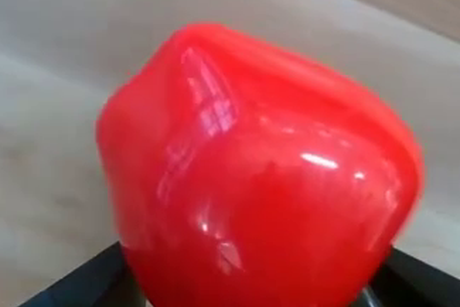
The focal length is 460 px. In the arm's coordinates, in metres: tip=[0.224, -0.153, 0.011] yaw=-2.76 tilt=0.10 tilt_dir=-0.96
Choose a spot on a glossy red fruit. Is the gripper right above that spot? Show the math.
Glossy red fruit: pixel (258, 188)
Going straight down, the gripper lands at: (251, 252)
Offset right in the image ≈ -0.002 m
Offset up in the image ≈ 0.025 m
Image right, in the arm's axes = (cos(yaw), sin(yaw)) = (cos(-2.76), sin(-2.76)) = (-0.928, -0.372)
Image up, in the arm's axes = (-sin(yaw), cos(yaw)) = (0.372, -0.928)
Move = offset right × image right + offset up × image up = -0.002 × (-0.928, -0.372) + 0.025 × (0.372, -0.928) = (0.011, -0.022) m
Goal = tip + move = (0.224, -0.153) + (0.011, -0.022) = (0.235, -0.175) m
Distance to move = √(0.011² + (-0.022)²) = 0.025 m
Lined up (within 0.02 m)? 0.025 ≥ 0.02, so no
